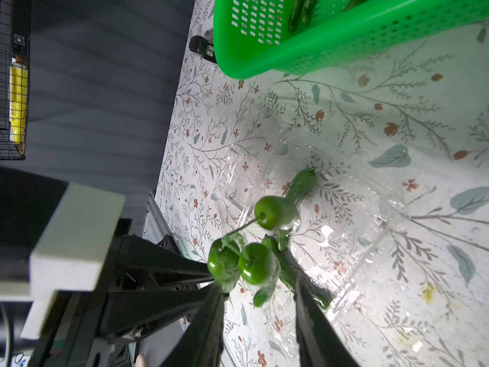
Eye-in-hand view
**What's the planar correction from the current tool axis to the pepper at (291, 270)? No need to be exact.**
The in-plane displacement from the gripper axis to the pepper at (291, 270) amounts to 1 inch right and 5 inches down.

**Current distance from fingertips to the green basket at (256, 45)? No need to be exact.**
The straight-line distance between the gripper tips and the green basket at (256, 45) is 10 inches.

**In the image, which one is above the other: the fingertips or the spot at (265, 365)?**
The fingertips appear above the spot at (265, 365) in the image.

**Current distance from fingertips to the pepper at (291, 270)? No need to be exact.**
The straight-line distance between the gripper tips and the pepper at (291, 270) is 7 inches.

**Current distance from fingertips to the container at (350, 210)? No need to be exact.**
The straight-line distance between the gripper tips and the container at (350, 210) is 6 inches.

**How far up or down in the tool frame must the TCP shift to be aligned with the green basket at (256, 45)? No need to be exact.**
In gripper coordinates, the vertical correction needed to align with the green basket at (256, 45) is 4 inches up.

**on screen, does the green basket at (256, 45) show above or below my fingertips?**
In the camera image, the green basket at (256, 45) is above the fingertips.

